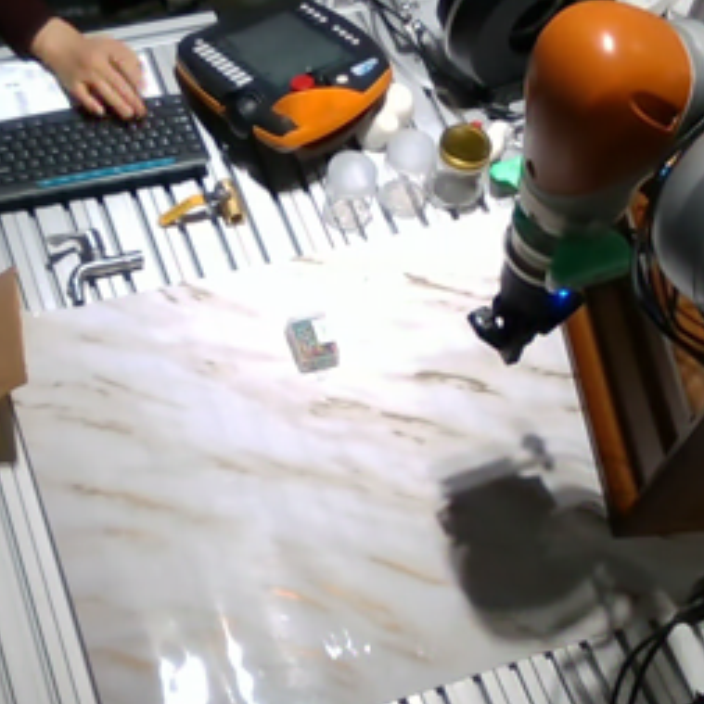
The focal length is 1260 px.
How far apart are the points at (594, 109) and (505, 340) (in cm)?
36.6
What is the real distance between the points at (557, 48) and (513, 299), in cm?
29.5
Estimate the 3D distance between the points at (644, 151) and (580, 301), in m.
0.296
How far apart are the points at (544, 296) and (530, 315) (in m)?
0.052
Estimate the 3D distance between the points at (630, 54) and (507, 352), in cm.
42.1
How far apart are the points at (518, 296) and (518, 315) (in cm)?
4.5
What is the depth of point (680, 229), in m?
0.879
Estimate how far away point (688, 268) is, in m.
0.882
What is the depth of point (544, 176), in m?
1.053
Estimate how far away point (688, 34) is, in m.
1.002
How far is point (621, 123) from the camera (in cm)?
96.3
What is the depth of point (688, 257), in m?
0.877
